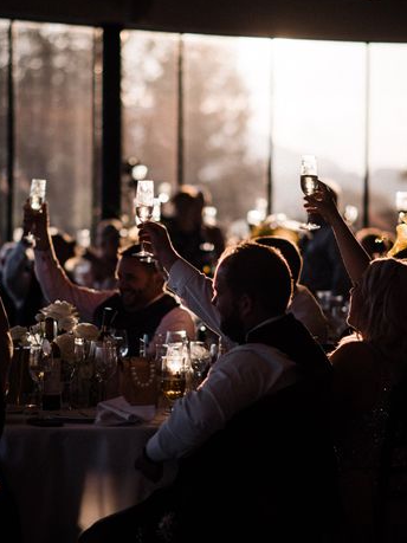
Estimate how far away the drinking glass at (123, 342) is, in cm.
506.6
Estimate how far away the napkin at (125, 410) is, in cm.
443.8
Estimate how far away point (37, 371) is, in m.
4.83
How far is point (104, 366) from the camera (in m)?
4.90
